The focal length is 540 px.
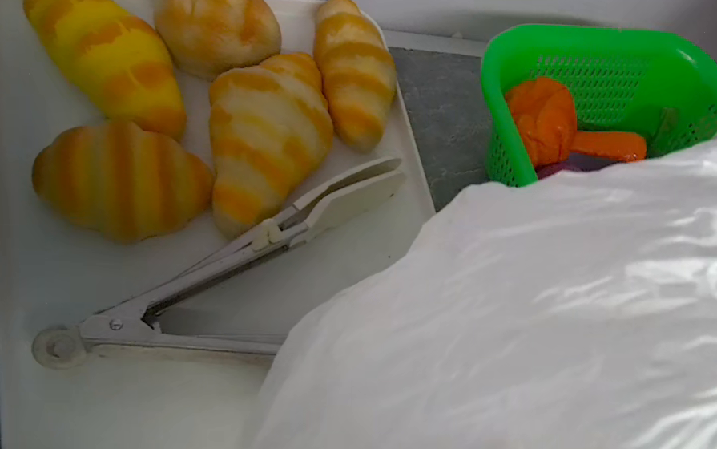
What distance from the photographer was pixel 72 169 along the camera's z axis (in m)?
0.379

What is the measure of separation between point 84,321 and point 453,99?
32.8 cm

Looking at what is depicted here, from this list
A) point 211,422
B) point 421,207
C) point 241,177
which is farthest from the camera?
point 421,207

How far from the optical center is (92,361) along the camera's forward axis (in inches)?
14.11

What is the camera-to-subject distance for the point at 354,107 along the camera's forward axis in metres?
0.452

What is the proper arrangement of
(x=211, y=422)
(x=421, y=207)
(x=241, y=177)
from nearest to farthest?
1. (x=211, y=422)
2. (x=241, y=177)
3. (x=421, y=207)

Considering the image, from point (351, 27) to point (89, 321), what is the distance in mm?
277

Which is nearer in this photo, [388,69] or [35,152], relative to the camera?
[35,152]

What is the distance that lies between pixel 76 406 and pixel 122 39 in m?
0.221

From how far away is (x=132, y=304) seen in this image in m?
0.349

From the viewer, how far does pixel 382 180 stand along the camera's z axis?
424 mm

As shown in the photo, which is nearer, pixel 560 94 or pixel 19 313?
pixel 19 313

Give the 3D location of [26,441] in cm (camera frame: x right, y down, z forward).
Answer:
(-16.8, 11.1, 33.5)

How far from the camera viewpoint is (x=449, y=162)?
18.91 inches

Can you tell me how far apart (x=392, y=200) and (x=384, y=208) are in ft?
0.034

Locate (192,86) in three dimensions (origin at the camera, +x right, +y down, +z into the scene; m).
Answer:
(-0.110, -0.089, 0.463)

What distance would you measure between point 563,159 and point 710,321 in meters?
0.380

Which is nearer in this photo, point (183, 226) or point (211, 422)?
point (211, 422)

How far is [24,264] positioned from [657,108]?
20.11 inches

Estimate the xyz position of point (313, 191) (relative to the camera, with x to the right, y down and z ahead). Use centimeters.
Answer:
(-2.6, -2.0, 40.9)

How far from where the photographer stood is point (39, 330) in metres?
0.368

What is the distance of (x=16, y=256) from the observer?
15.12 inches

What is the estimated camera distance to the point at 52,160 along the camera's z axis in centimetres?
38.4
